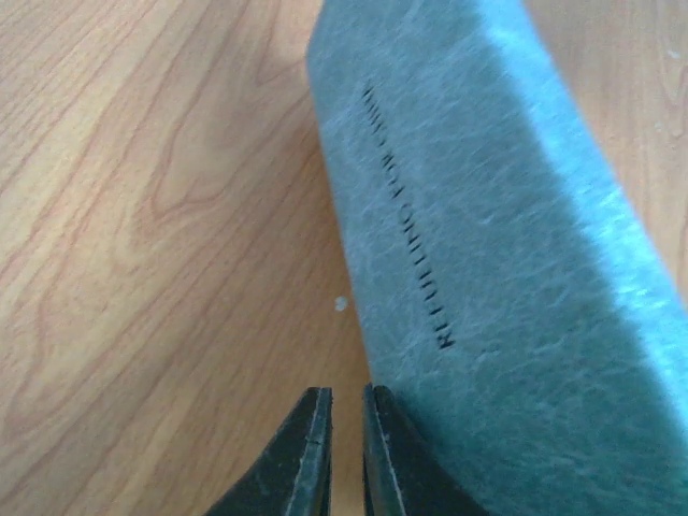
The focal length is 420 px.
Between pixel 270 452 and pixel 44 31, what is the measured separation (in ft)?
0.530

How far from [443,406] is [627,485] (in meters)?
0.033

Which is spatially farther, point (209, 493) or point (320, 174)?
point (320, 174)

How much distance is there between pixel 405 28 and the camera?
0.292 ft

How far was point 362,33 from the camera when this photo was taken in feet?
0.345

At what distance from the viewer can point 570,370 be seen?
0.209ft

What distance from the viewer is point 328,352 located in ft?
0.411

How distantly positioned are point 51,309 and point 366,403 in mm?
87

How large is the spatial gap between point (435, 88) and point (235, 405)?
92 millimetres

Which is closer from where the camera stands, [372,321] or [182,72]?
[372,321]

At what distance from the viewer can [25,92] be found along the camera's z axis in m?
0.132

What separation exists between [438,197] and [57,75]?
13.4 centimetres

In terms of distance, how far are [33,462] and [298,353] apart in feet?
0.220

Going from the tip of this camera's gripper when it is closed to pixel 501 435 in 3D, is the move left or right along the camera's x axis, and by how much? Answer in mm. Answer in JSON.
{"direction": "right", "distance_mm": 27}

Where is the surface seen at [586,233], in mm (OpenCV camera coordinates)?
(37, -4, 63)

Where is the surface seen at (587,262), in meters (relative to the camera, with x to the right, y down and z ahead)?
(0.037, 0.001, 0.062)

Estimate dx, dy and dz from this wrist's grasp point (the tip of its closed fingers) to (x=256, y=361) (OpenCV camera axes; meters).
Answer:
(-0.025, -0.006, 0.023)

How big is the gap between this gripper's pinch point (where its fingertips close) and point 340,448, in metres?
0.027

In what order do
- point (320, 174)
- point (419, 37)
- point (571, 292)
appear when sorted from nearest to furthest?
point (571, 292), point (419, 37), point (320, 174)

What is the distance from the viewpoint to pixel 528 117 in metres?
0.068

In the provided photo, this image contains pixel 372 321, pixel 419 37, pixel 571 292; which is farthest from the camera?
pixel 372 321

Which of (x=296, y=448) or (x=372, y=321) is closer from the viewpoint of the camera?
(x=296, y=448)

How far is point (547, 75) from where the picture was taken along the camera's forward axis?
74mm

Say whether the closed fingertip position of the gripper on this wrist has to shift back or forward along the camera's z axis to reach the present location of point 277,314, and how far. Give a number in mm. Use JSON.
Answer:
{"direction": "forward", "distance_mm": 31}

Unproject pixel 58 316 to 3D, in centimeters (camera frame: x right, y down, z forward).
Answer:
(-7.4, 1.5, 10.9)

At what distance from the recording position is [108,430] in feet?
0.335

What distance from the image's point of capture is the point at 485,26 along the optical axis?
7.3cm
